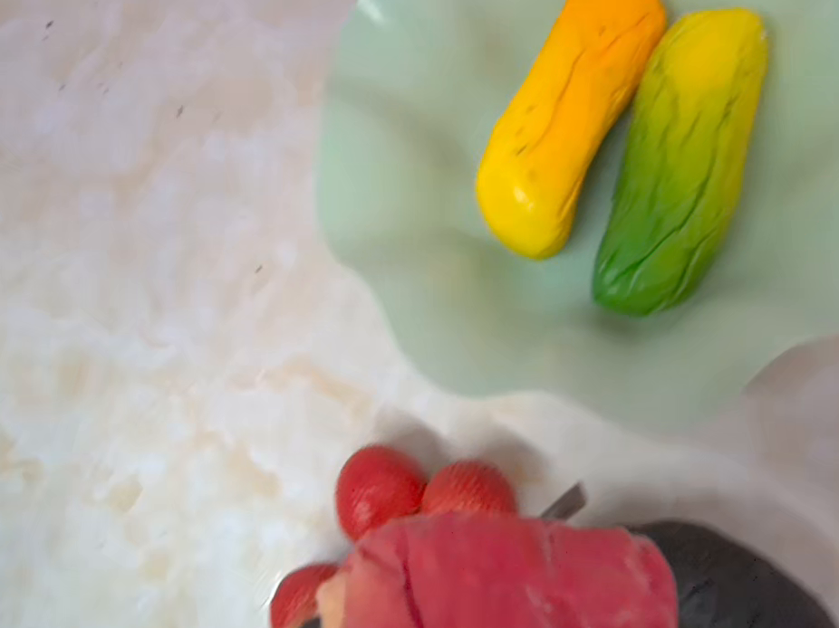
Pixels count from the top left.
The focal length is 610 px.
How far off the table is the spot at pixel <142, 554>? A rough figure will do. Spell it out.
zero millimetres
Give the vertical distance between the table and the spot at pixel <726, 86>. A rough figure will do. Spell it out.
fifty-two millimetres
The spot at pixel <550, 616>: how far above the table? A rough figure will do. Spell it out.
one hundred seventy-six millimetres
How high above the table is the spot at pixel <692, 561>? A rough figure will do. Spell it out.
forty-four millimetres
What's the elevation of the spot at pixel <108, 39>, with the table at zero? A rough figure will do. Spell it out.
zero millimetres
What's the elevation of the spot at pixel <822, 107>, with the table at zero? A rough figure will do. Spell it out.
thirty-one millimetres
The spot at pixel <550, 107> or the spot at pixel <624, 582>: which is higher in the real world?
the spot at pixel <624, 582>
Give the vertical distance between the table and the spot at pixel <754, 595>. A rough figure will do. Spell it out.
forty-six millimetres
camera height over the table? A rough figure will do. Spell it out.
two hundred sixty millimetres
